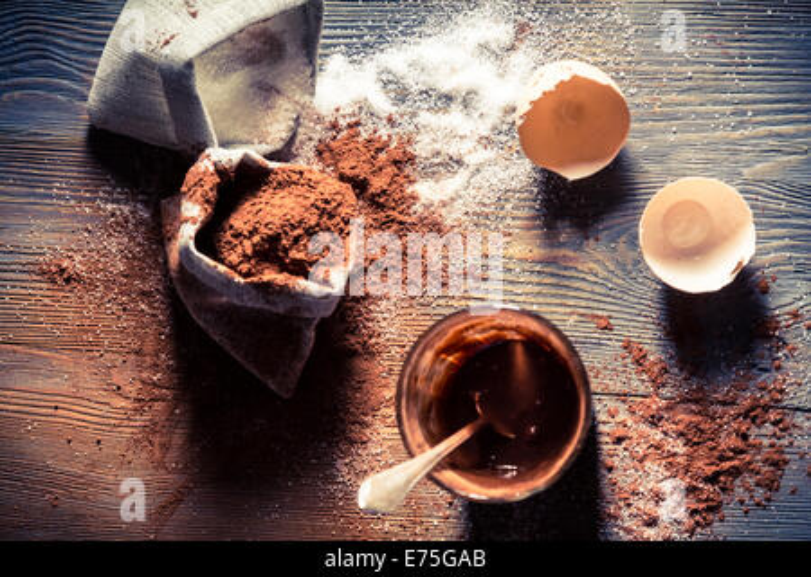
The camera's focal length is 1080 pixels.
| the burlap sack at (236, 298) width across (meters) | 0.066 |
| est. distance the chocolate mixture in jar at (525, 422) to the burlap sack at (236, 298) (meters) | 0.115 |
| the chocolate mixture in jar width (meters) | 0.053 |
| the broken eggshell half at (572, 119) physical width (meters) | 0.043 |
